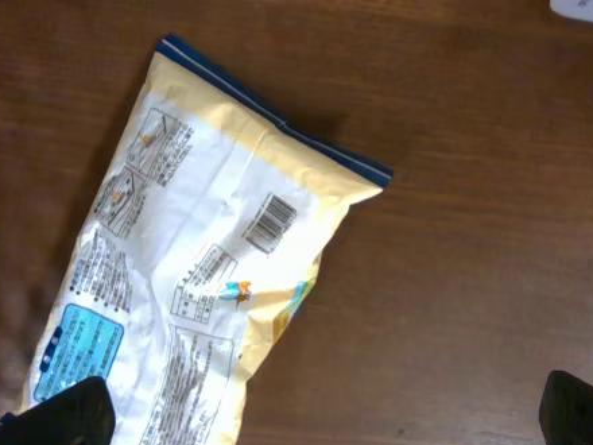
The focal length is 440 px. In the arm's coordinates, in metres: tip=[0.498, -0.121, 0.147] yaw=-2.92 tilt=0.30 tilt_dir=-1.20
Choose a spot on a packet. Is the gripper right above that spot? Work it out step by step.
Packet: at (228, 193)
Spot straight below the gripper: (341, 260)
Offset right in the picture: about -0.053 m
Offset up in the picture: about 0.039 m
Picture right, in the arm's axes = (cos(yaw), sin(yaw)) = (cos(-2.92), sin(-2.92)) = (-0.976, -0.220)
Picture up, in the arm's axes = (-sin(yaw), cos(yaw)) = (0.220, -0.976)
Move = offset right * picture right + offset up * picture up = -0.053 * (-0.976, -0.220) + 0.039 * (0.220, -0.976) = (0.060, -0.026) m
New position = tip + move = (0.498, -0.121) + (0.060, -0.026) = (0.558, -0.147) m
Length of the move = sqrt(0.060^2 + (-0.026)^2) = 0.065 m
Lined up (within 0.02 m)? 0.065 >= 0.02, so no
